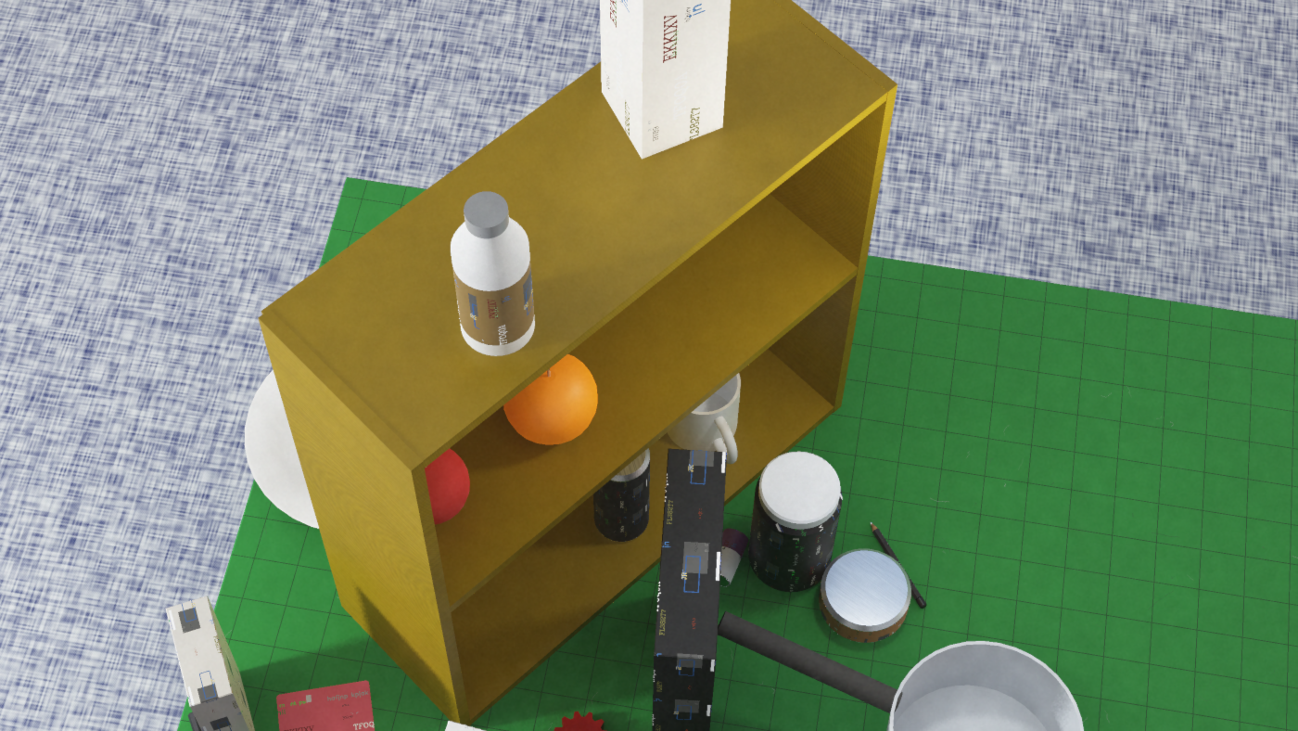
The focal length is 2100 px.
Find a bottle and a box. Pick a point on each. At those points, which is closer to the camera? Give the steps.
Bottle: at (492, 277), depth ≈ 143.9 cm
Box: at (209, 668), depth ≈ 177.2 cm
Depths: 143.9 < 177.2
Answer: bottle
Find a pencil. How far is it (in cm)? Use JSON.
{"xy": [892, 554], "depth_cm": 201.3}
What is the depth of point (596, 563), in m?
2.001
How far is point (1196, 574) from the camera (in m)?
2.012
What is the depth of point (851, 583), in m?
1.966
